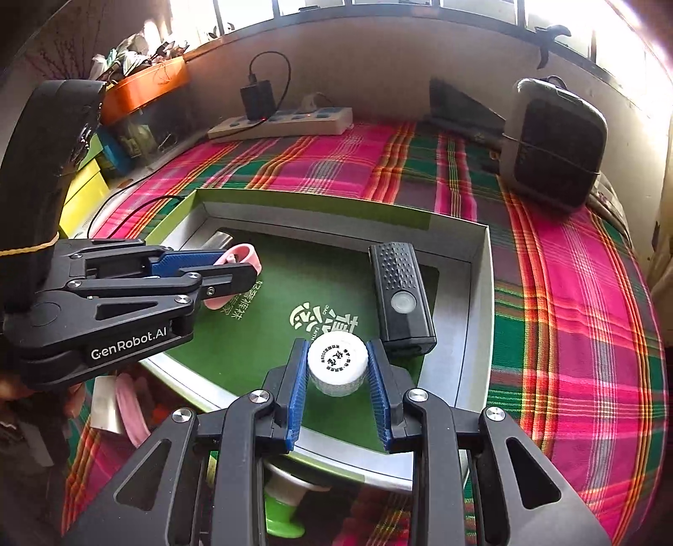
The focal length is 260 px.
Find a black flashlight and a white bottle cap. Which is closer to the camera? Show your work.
Black flashlight: at (402, 294), depth: about 12.8 cm
White bottle cap: at (337, 368), depth: about 10.7 cm
Comparison: 10.7 < 12.8
Answer: white bottle cap
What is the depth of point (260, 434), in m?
0.064
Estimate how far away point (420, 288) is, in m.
0.129
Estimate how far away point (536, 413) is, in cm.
9.8
